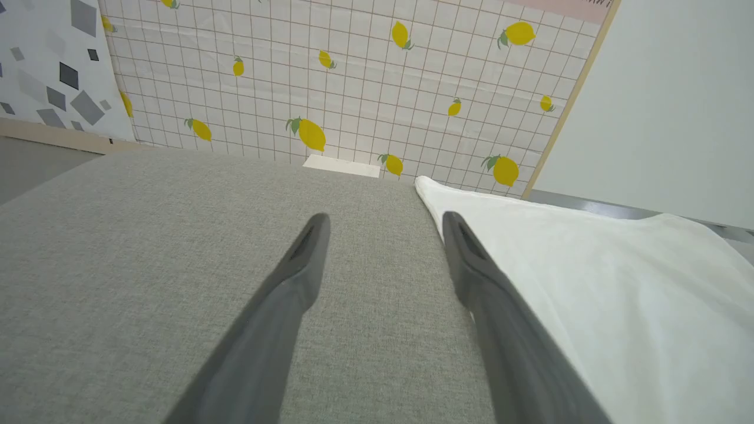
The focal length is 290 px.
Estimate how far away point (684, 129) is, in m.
0.916
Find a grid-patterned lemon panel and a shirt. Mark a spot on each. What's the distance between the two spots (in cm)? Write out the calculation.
Grid-patterned lemon panel: at (353, 88), depth ≈ 78.0 cm
Shirt: at (618, 282), depth ≈ 25.7 cm
Difference in the image plane ≈ 47.7 cm
Depth difference = 78.0 - 25.7 = 52.3 cm
Straight-line distance = √(difference in the image plane² + depth difference²) = √(47.7² + 52.3²) = 70.8 cm
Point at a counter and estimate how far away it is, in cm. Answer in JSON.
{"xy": [148, 265], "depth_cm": 20.6}
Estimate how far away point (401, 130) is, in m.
0.832
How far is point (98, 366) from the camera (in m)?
0.147
